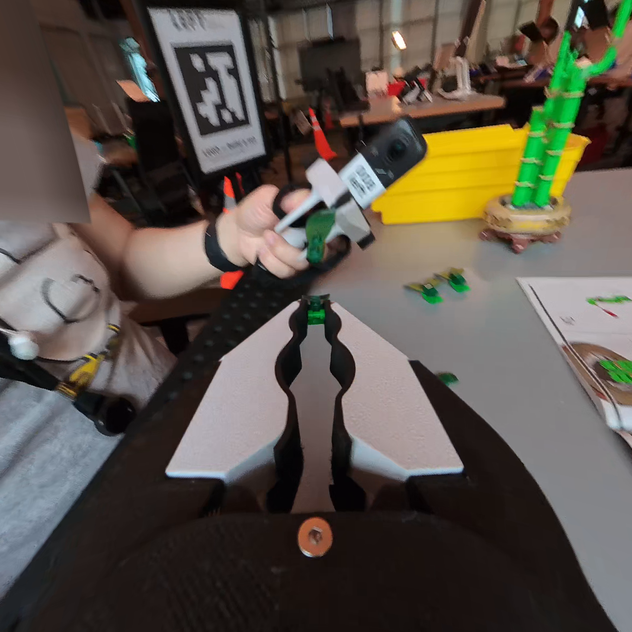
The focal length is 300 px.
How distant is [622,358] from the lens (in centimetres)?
23.2

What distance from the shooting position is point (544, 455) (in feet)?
0.602

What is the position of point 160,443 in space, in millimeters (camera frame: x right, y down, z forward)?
(-36, 30, 70)

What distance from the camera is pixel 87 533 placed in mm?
53

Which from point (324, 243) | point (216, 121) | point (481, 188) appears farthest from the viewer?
point (216, 121)

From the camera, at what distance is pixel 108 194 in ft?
8.673

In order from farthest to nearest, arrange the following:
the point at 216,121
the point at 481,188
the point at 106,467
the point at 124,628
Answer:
the point at 216,121
the point at 481,188
the point at 106,467
the point at 124,628

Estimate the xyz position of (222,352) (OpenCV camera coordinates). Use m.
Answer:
(-0.086, 0.034, 0.275)

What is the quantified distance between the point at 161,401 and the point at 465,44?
2.262m

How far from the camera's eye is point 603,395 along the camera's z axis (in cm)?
20.4

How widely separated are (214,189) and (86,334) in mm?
3217

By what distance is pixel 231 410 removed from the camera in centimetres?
7.8

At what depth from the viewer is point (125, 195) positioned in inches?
95.63

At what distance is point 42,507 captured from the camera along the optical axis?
0.681 ft

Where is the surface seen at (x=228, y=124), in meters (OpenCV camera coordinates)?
(-0.203, -0.445, 0.725)

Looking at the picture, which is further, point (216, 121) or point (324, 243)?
point (216, 121)

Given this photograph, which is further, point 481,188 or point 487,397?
point 481,188

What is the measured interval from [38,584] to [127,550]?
0.560 feet

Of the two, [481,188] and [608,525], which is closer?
[608,525]

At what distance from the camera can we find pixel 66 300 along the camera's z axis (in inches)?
10.01

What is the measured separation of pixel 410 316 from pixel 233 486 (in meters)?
0.283

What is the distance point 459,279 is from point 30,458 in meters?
0.408

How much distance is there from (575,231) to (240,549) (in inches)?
21.84
